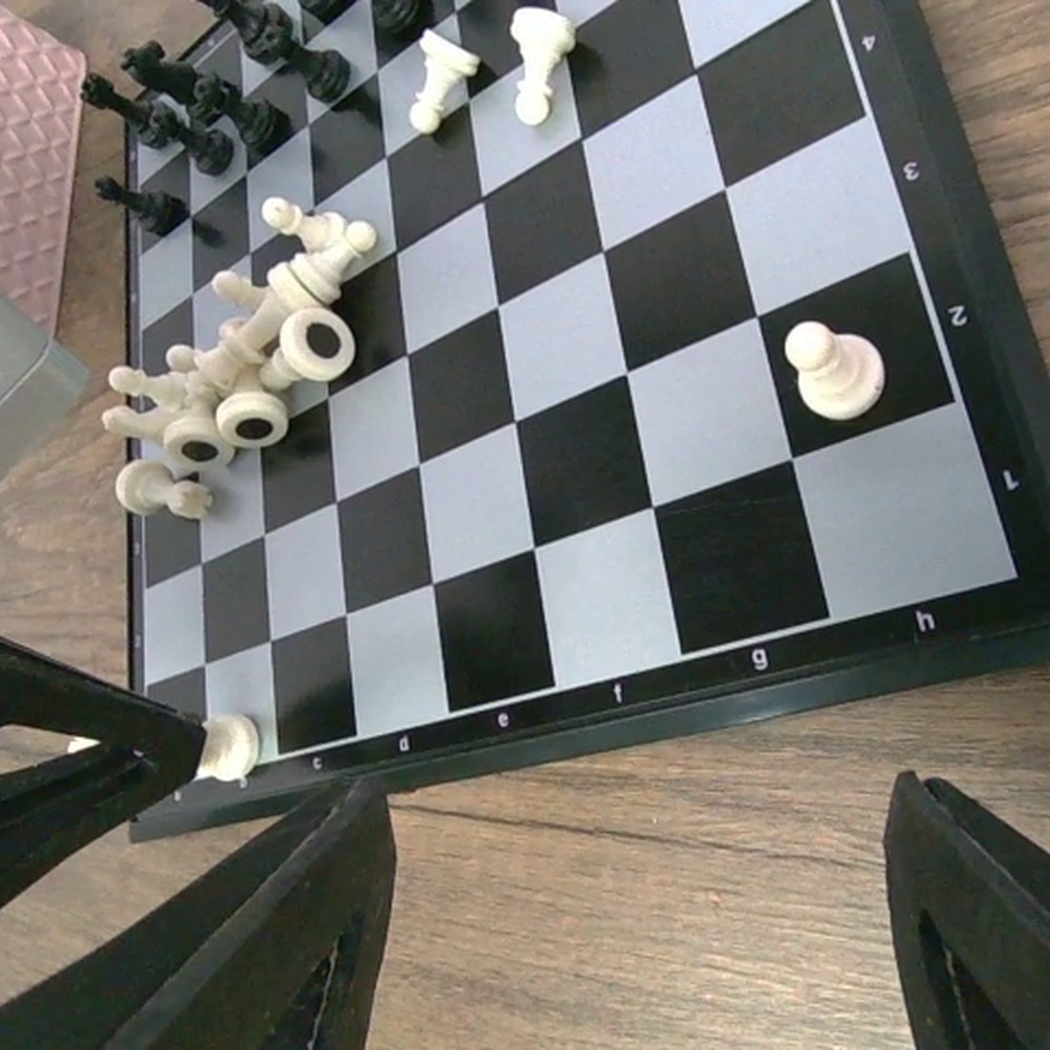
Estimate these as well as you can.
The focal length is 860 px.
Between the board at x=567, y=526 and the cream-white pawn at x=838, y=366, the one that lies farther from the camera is the board.
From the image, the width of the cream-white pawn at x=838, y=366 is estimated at 1.5 centimetres.
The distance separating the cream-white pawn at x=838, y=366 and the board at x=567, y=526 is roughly 7.1 centimetres.
